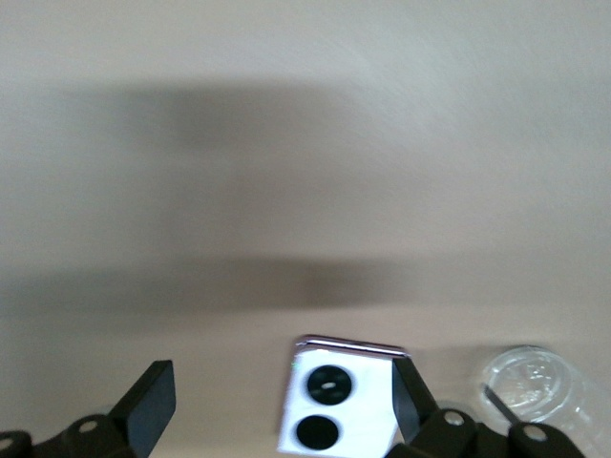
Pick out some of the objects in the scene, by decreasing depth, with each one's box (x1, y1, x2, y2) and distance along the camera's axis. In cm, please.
clear glass cup: [480, 346, 611, 458], 24.6 cm
white smartphone: [278, 335, 409, 458], 23.7 cm

